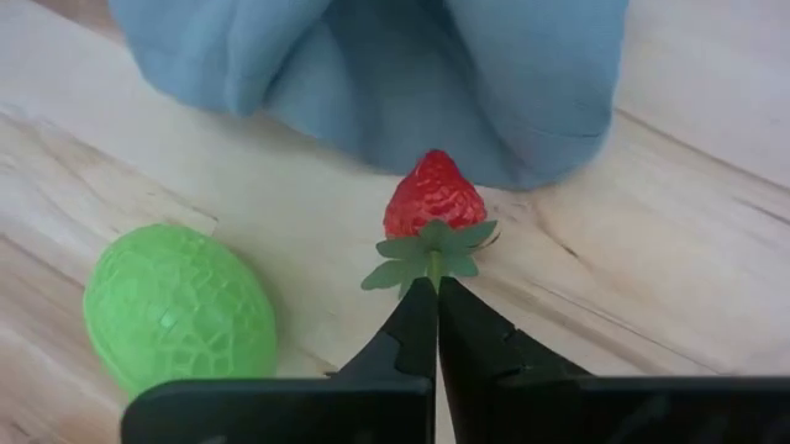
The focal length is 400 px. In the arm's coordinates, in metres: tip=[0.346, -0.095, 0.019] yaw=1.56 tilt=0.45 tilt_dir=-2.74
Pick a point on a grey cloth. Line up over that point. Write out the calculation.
Grey cloth: at (289, 61)
Spot straight below the gripper: (444, 282)
Gap right in the picture ≈ -0.043 m
Gap up in the picture ≈ 0.068 m
Picture right, in the arm's axes = (cos(yaw), sin(yaw)) = (cos(1.56), sin(1.56)) = (0.011, 1.000)
Picture up, in the arm's axes = (-sin(yaw), cos(yaw)) = (-1.000, 0.011)
Move = gap right × picture right + gap up × picture up = -0.043 × (0.011, 1.000) + 0.068 × (-1.000, 0.011) = (-0.068, -0.042) m
New position = tip + move = (0.346, -0.095) + (-0.068, -0.042) = (0.278, -0.137) m
Distance to move = √((-0.068)² + (-0.042)²) = 0.080 m
Lined up already (within 0.02 m)? 0.080 ≥ 0.02, so no
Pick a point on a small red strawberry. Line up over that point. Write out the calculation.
Small red strawberry: at (437, 230)
Spot straight below the gripper: (444, 282)
Gap right in the picture ≈ 0.000 m
Gap up in the picture ≈ 0.017 m
Picture right, in the arm's axes = (cos(yaw), sin(yaw)) = (cos(1.56), sin(1.56)) = (0.011, 1.000)
Picture up, in the arm's axes = (-sin(yaw), cos(yaw)) = (-1.000, 0.011)
Move = gap right × picture right + gap up × picture up = 0.000 × (0.011, 1.000) + 0.017 × (-1.000, 0.011) = (-0.017, 0.000) m
New position = tip + move = (0.346, -0.095) + (-0.017, 0.000) = (0.329, -0.095) m
Distance to move = √((-0.017)² + 0.000²) = 0.017 m
Lined up already (within 0.02 m)? 0.017 < 0.02, so yes
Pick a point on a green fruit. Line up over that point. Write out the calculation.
Green fruit: at (179, 315)
Spot straight below the gripper: (444, 282)
Gap right in the picture ≈ -0.069 m
Gap up in the picture ≈ -0.007 m
Picture right, in the arm's axes = (cos(yaw), sin(yaw)) = (cos(1.56), sin(1.56)) = (0.011, 1.000)
Picture up, in the arm's axes = (-sin(yaw), cos(yaw)) = (-1.000, 0.011)
Move = gap right × picture right + gap up × picture up = -0.069 × (0.011, 1.000) + (-0.007) × (-1.000, 0.011) = (0.006, -0.069) m
New position = tip + move = (0.346, -0.095) + (0.006, -0.069) = (0.352, -0.164) m
Distance to move = √(0.006² + (-0.069)²) = 0.069 m
Lined up already (within 0.02 m)? 0.069 ≥ 0.02, so no
